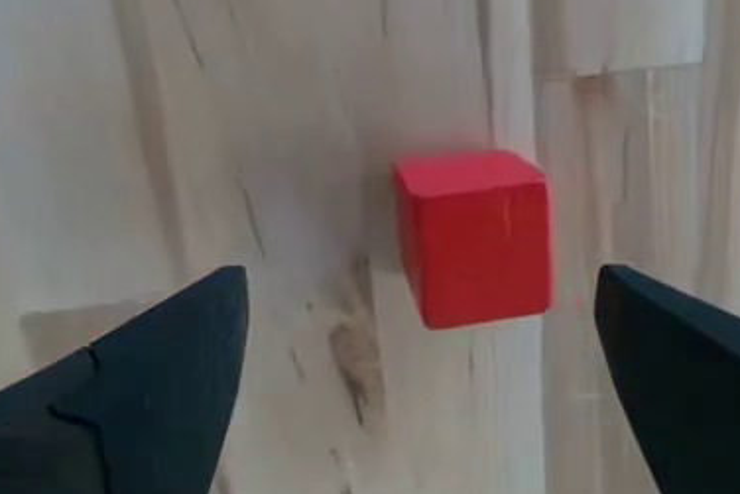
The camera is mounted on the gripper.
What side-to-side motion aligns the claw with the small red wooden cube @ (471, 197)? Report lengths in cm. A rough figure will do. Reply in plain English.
1 cm right or so.
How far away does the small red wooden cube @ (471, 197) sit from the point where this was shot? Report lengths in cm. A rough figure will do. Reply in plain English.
Looks like 13 cm.
